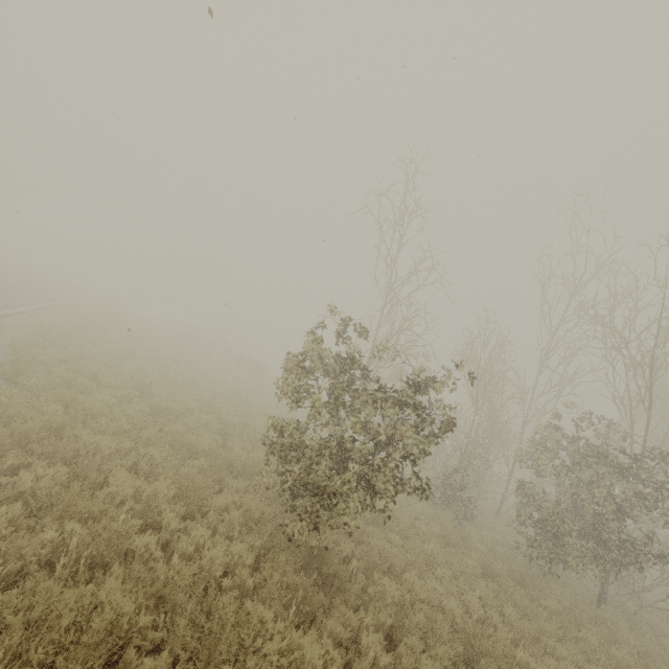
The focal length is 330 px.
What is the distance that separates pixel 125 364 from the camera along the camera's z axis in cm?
1426

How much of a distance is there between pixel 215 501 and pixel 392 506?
6.93m

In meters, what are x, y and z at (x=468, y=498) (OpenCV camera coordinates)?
(5.31, 6.46, 13.22)

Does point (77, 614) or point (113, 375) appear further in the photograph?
point (113, 375)

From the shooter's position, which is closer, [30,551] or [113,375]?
[30,551]

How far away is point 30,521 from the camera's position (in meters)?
4.38

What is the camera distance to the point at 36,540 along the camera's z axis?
383 centimetres

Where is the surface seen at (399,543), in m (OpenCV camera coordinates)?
(1.71, 5.45, 8.74)

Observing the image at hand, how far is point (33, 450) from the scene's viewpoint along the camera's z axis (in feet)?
18.2

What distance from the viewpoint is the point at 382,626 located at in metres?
5.50

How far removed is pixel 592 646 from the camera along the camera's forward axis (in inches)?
297

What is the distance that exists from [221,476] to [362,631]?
4447 mm

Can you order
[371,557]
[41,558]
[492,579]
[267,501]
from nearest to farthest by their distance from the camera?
[41,558], [371,557], [267,501], [492,579]

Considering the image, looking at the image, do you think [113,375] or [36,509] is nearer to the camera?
[36,509]

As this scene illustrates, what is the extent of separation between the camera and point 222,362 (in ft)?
102

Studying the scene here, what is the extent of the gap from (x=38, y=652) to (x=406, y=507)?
1084 centimetres

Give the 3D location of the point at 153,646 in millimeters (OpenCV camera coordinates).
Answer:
(-2060, 3544, 3799)

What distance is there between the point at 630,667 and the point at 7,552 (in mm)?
11367

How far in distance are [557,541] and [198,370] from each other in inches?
726

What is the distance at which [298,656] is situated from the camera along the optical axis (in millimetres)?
4004

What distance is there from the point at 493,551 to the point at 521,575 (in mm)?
1252

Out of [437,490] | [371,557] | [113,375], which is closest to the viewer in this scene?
[371,557]
